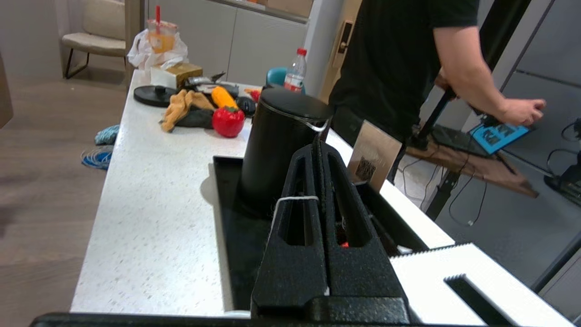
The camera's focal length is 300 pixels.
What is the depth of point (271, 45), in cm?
203.4
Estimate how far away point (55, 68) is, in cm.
277.7
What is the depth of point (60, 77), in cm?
288.5
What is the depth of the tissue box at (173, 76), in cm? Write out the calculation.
Actual size ≈ 13.7 cm
Endpoints: (150, 76), (197, 76)
Size in the image = 197 - 150 = 47 px
Depth = focal length * actual size / size in the image = 300 * 13.7 / 47 = 87.4 cm
